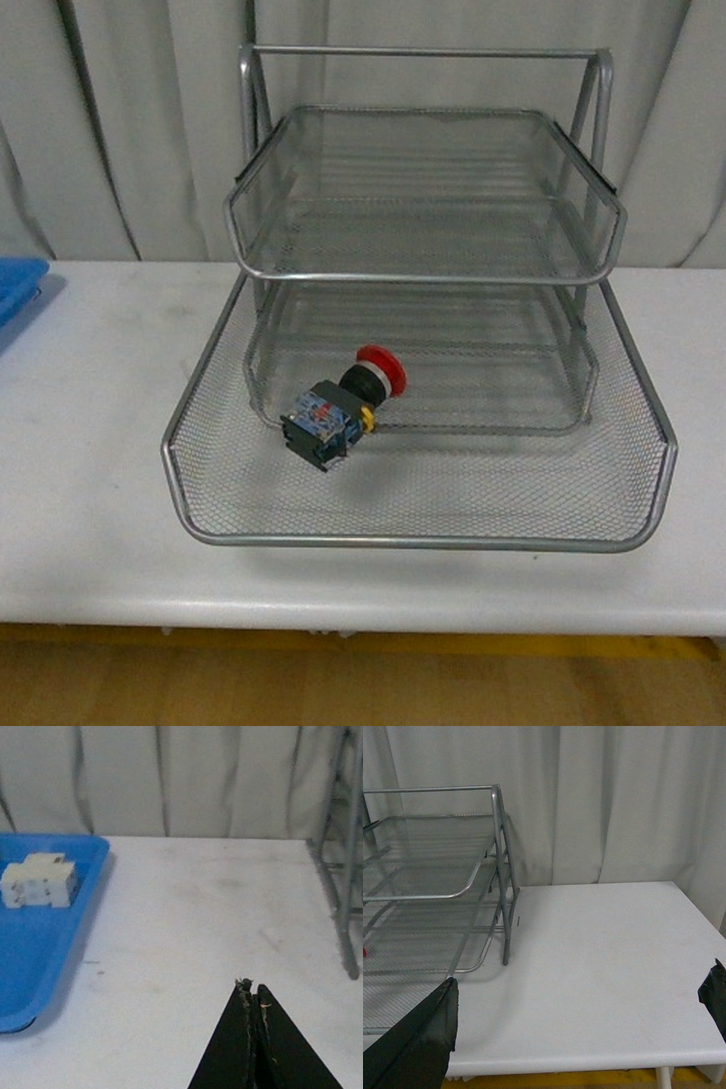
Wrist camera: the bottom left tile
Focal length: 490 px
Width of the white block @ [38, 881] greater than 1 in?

yes

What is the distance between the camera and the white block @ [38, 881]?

54.0 cm

